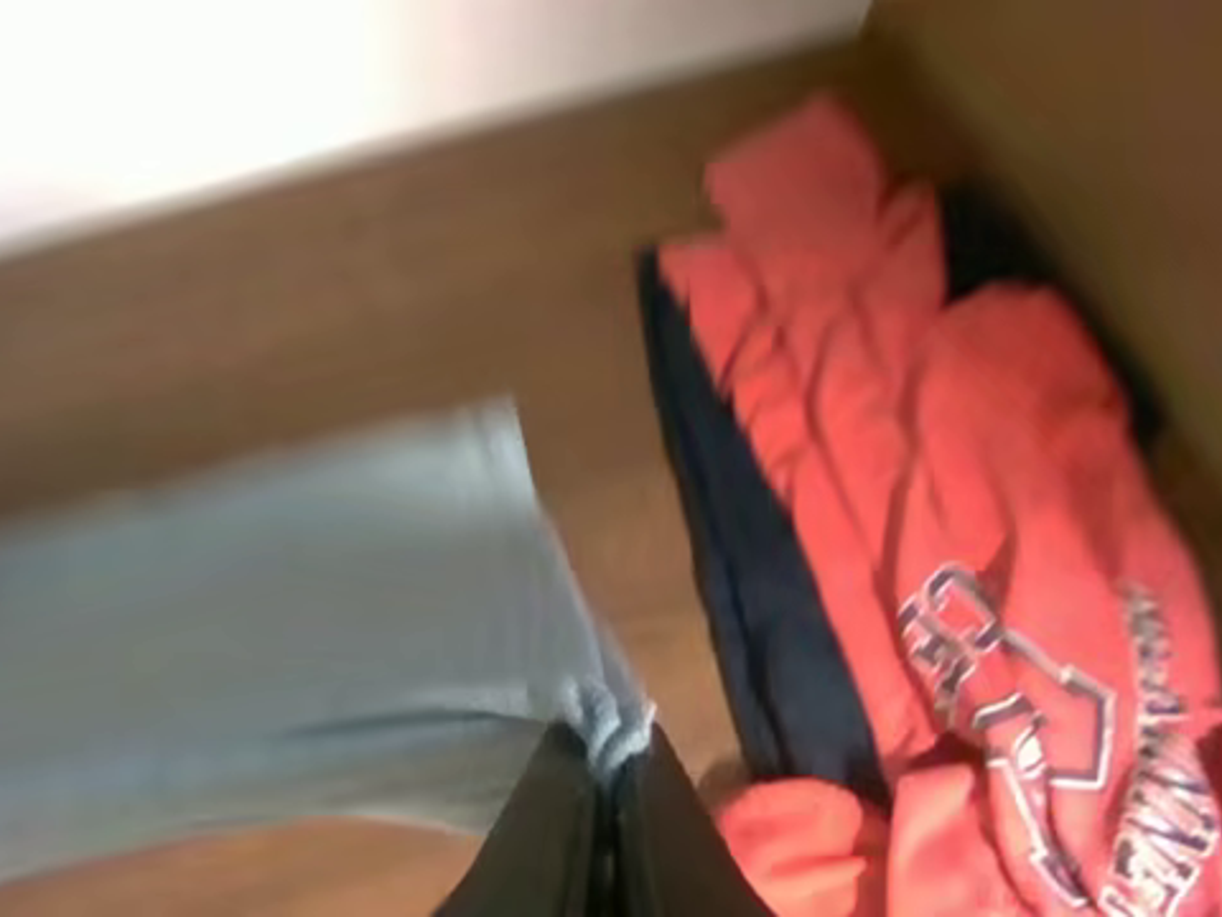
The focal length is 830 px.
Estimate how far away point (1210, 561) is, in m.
0.495
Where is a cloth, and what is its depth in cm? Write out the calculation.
Pixel: (283, 638)
Edge pixels: (146, 491), (225, 826)
Size in the image = √((225 − 146)² + (826 − 491)²) = 344 px
Real size ≈ 20.6 cm
Distance = focal length × real size / size in the image = 830 × 20.6 / 344 = 49.7 cm
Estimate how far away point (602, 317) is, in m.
0.571
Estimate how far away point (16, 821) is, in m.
0.426
